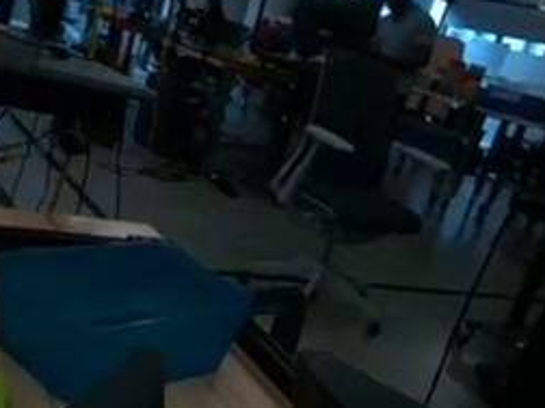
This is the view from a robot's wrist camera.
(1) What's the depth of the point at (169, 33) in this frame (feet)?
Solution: 16.6 feet
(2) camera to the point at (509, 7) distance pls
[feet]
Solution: 18.3 feet
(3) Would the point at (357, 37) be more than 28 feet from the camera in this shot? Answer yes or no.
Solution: no
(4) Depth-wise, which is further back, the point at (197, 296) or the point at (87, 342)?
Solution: the point at (197, 296)
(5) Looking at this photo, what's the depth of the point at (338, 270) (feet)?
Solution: 11.3 feet
